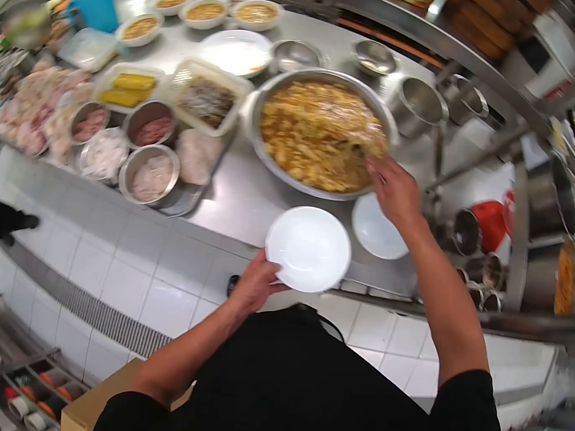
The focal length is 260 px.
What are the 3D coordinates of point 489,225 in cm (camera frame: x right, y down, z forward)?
(63.2, 2.9, 62.2)

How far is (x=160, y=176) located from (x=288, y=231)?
0.33 m

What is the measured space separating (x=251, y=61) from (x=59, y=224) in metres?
1.75

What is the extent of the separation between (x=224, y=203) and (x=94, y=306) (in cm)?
138.1

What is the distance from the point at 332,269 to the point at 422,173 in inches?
17.54

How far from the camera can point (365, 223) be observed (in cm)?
57.4

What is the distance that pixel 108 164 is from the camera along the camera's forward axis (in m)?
0.49

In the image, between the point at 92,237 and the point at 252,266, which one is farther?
the point at 92,237

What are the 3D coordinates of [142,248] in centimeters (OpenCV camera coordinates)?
(-85.5, 19.9, 134.9)

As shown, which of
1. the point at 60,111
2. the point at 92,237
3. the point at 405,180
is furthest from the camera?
the point at 92,237

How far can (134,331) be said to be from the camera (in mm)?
1274

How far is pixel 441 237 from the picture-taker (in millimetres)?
689

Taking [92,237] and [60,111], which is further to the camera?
[92,237]

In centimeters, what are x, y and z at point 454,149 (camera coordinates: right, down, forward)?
(57.9, -22.5, 73.3)

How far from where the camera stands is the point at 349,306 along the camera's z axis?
1.45 m

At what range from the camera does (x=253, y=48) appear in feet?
2.18

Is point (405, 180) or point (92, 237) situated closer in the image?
point (405, 180)

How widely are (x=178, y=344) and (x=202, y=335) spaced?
48 millimetres

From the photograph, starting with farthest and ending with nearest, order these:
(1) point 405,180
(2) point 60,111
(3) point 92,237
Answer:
1. (3) point 92,237
2. (2) point 60,111
3. (1) point 405,180

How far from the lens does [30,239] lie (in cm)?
136.0

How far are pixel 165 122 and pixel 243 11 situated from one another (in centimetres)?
52.6

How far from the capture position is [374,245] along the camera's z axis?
582 millimetres

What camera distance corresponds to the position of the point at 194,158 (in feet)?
1.73
